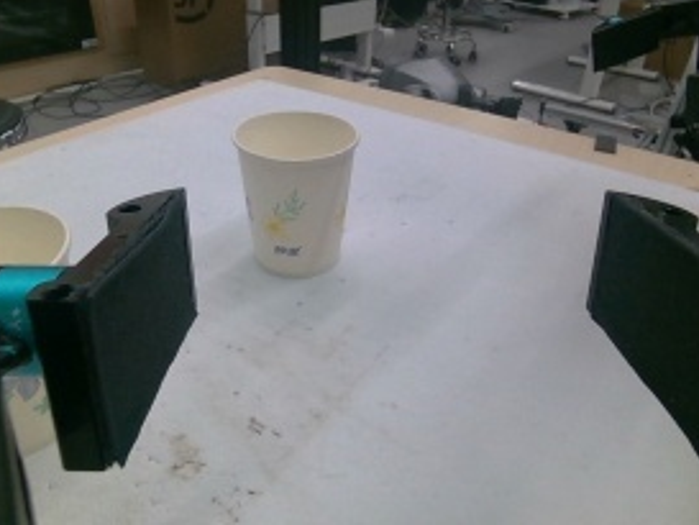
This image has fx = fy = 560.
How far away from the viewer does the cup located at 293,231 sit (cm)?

30.8 centimeters.

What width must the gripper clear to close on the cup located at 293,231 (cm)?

5.5 centimeters.

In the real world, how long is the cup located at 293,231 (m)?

0.100 meters.

